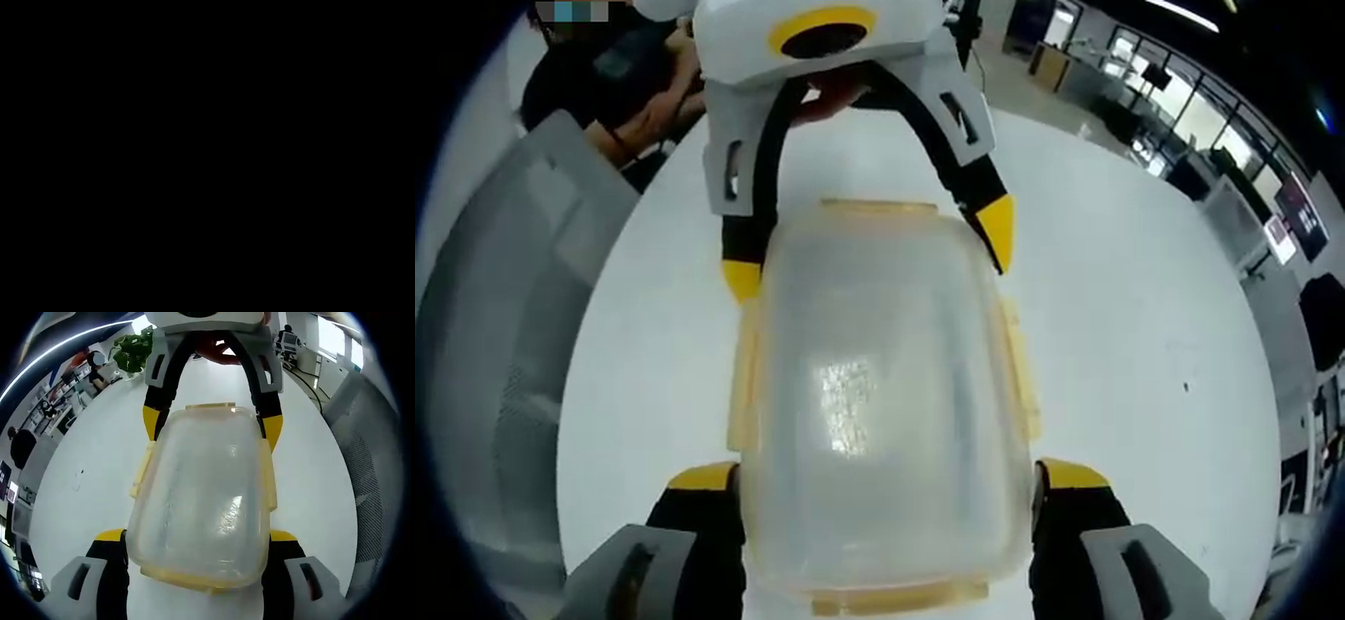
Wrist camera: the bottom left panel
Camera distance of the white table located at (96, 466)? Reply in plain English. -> From the lens, the white table located at (96, 466) is about 25.7 centimeters away.
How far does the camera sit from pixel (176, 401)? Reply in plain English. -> From the lens, pixel (176, 401) is about 31.7 centimeters away.
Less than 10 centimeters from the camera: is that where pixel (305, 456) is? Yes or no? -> No.
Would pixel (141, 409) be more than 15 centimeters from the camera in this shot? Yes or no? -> Yes.
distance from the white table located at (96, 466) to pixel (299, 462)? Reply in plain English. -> distance from the white table located at (96, 466) to pixel (299, 462) is roughly 41.3 centimeters
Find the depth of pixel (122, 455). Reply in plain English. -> Pixel (122, 455) sits 25.0 centimeters from the camera.
